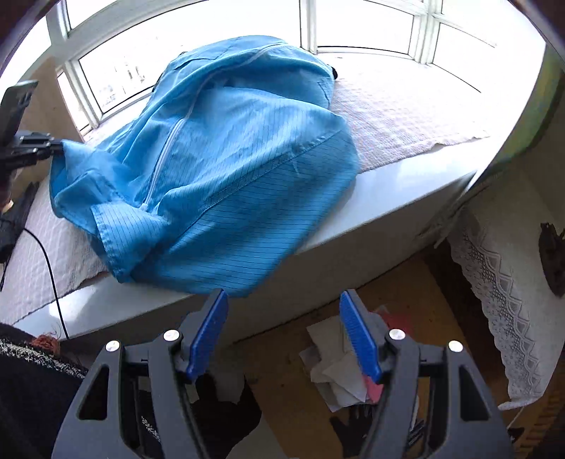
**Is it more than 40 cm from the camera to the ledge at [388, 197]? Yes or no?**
No

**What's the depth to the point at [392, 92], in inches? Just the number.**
16.4

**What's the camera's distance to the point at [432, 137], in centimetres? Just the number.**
31.4

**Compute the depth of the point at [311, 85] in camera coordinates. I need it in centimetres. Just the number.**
27.5

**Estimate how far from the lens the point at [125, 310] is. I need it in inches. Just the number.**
6.9

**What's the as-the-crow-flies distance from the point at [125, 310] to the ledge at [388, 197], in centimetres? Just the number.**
33.1

